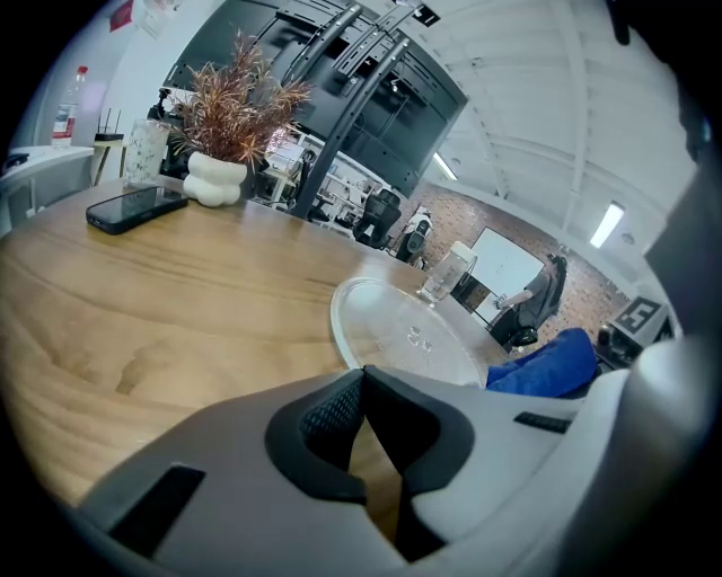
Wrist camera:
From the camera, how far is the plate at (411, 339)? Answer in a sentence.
From the viewpoint of this photo, the plate at (411, 339) is 0.214 metres away.
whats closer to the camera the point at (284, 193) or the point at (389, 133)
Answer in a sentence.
Weighing the point at (284, 193) against the point at (389, 133) for camera distance, the nearer is the point at (389, 133).
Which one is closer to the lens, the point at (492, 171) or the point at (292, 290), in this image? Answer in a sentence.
Of the two, the point at (492, 171) and the point at (292, 290), the one nearest the camera is the point at (292, 290).
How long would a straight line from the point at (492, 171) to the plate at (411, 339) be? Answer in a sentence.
The vector from the point at (492, 171) to the plate at (411, 339) has a length of 4.110 metres.
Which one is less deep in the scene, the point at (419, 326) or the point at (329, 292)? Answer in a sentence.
The point at (419, 326) and the point at (329, 292) differ in depth, and the closer of them is the point at (329, 292).
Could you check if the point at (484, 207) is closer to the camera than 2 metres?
no
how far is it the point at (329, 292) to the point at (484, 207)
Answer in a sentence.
The 3D distance between the point at (329, 292) and the point at (484, 207) comes to 4.458 metres.
